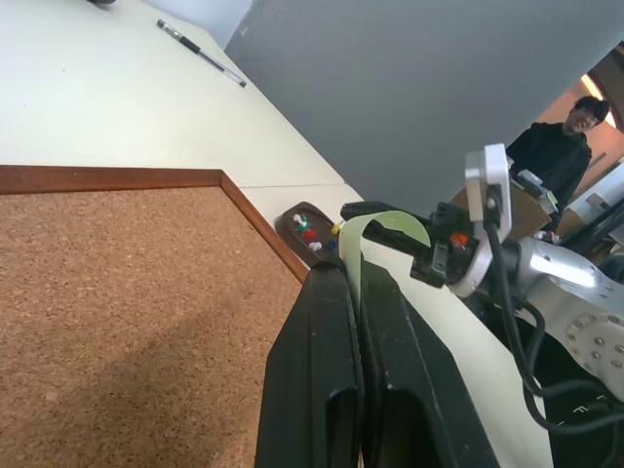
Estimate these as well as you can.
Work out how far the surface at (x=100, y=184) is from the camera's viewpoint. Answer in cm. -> Approximately 21.9 cm
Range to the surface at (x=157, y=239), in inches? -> Approximately 8.6 in
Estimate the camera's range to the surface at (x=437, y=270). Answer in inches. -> Approximately 11.6 in
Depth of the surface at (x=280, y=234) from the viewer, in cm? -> Approximately 34.1 cm
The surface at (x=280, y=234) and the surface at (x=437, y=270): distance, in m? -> Approximately 0.136 m
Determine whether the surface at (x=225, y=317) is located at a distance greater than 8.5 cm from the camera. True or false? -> True
